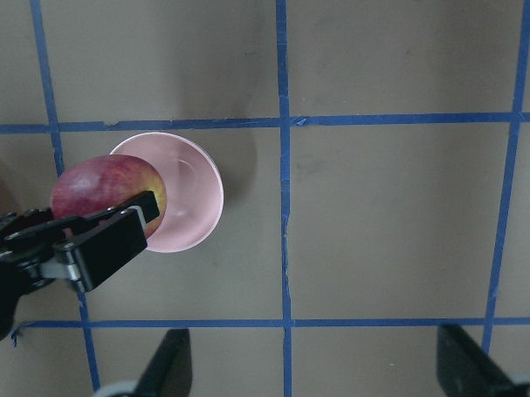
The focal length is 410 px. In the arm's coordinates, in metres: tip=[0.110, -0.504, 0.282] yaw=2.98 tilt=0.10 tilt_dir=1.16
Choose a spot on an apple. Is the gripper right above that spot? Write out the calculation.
Apple: at (103, 181)
Going straight down, the gripper lands at: (300, 191)
Offset right in the picture: about -0.141 m
Offset up in the picture: about 0.041 m
Picture right, in the arm's axes = (cos(yaw), sin(yaw)) = (cos(2.98), sin(2.98)) = (-0.987, 0.161)
Picture up, in the arm's axes = (-sin(yaw), cos(yaw)) = (-0.161, -0.987)
Move = offset right * picture right + offset up * picture up = -0.141 * (-0.987, 0.161) + 0.041 * (-0.161, -0.987) = (0.133, -0.063) m
New position = tip + move = (0.110, -0.504) + (0.133, -0.063) = (0.243, -0.567) m
Distance to move = sqrt(0.133^2 + (-0.063)^2) = 0.147 m
Lined up (within 0.02 m)? 0.147 >= 0.02, so no
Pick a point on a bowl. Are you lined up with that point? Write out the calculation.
Bowl: at (189, 173)
Going straight down, the gripper lands at: (300, 191)
Offset right in the picture: about -0.119 m
Offset up in the picture: about 0.023 m
Picture right, in the arm's axes = (cos(yaw), sin(yaw)) = (cos(2.98), sin(2.98)) = (-0.987, 0.161)
Picture up, in the arm's axes = (-sin(yaw), cos(yaw)) = (-0.161, -0.987)
Move = offset right * picture right + offset up * picture up = -0.119 * (-0.987, 0.161) + 0.023 * (-0.161, -0.987) = (0.114, -0.042) m
New position = tip + move = (0.110, -0.504) + (0.114, -0.042) = (0.224, -0.546) m
Distance to move = sqrt(0.114^2 + (-0.042)^2) = 0.121 m
Lined up (within 0.02 m)? 0.121 >= 0.02, so no
